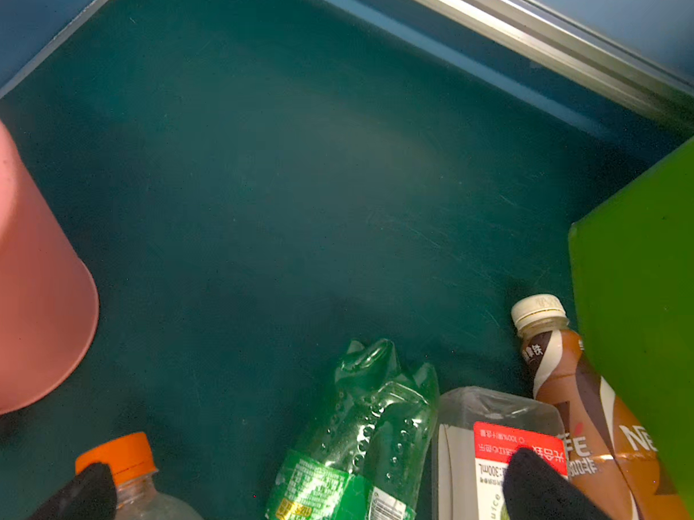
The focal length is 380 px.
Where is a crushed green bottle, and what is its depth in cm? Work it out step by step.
Position in the image: (339, 511)
Edges: (296, 443), (422, 473)
Size in pixels = sqrt((422 - 296)^2 + (473 - 443)^2) = 130 px
True size ≈ 6.3 cm
Distance = focal length * true size / size in pixels = 380 * 6.3 / 130 = 18.4 cm
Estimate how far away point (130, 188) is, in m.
0.26
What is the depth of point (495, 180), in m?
0.35
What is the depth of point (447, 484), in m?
0.22
